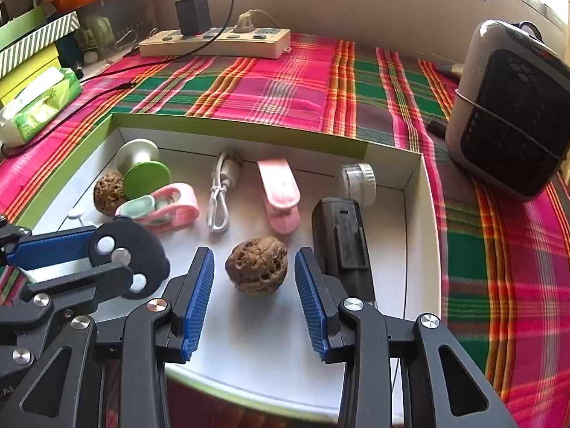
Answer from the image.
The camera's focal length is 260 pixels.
<question>Tallying items from right to left across the image, does the pink clip get tallied before the tissue pack?</question>
<answer>yes</answer>
<question>Pulled directly away from the camera, would the power strip lead the way ahead of the brown walnut?</question>
<answer>yes</answer>
<question>If the disc should be pushed toward the brown walnut, do the fingers go on its left or right side in the camera image?</question>
<answer>left</answer>
<question>If I stand where the camera is, which way do I move my hand to go from the tissue pack to the brown walnut, right or left?</question>
<answer>right</answer>
<question>Pulled directly away from the camera, would the brown walnut lead the way ahead of the tissue pack?</question>
<answer>no</answer>
<question>Under the rule 'ignore the pink clip unless it is the farther of it and the power strip from the lens', is the pink clip ignored?</question>
<answer>yes</answer>
